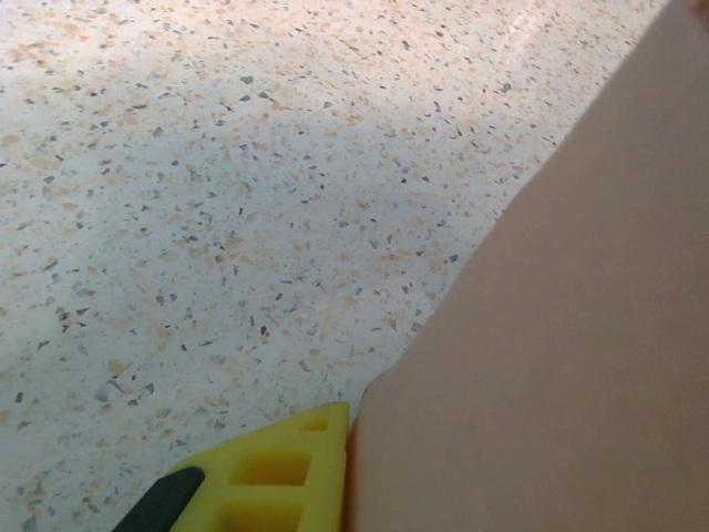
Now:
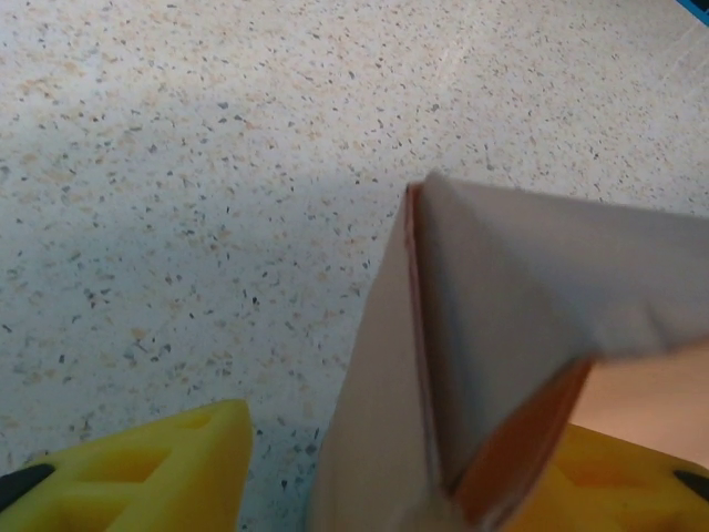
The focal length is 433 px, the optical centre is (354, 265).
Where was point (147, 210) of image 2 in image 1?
[144, 209]
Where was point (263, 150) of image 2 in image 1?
[290, 136]
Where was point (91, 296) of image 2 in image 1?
[64, 316]
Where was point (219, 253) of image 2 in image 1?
[225, 266]
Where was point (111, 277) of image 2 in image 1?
[91, 293]
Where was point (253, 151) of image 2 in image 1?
[278, 137]
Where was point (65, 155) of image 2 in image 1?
[53, 138]
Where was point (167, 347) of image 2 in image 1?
[150, 387]
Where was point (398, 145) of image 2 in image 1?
[457, 134]
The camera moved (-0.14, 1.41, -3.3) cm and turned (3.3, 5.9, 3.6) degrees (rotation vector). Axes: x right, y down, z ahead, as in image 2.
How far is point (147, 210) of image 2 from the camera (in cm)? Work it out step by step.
Match in image 1: (144, 209)
Lens distortion: small
Corrected for the turn = (144, 209) rotated by (-3.3, -5.9, -3.6) degrees = (85, 247)
Parallax in x = 85 − 147 = -62 px
Pixels from centre = 85 − 354 = -269 px
Depth = (focal length × move right − pixels from centre × move ahead) ÷ parallax = (433 × (-0.14) − (-269) × (-3.3)) ÷ (-62) = (-60.62 − 887.7) ÷ (-62) = -948.32 ÷ (-62) = 15.3 cm
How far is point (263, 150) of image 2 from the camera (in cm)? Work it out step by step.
Match in image 1: (290, 136)
Lens distortion: small
Corrected for the turn = (290, 136) rotated by (-3.3, -5.9, -3.6) degrees = (238, 166)
Parallax in x = 238 − 263 = -25 px
Pixels from centre = 238 − 354 = -116 px
Depth = (focal length × move right − pixels from centre × move ahead) ÷ parallax = (433 × (-0.14) − (-116) × (-3.3)) ÷ (-25) = (-60.62 − 382.8) ÷ (-25) = -443.42 ÷ (-25) = 17.7 cm
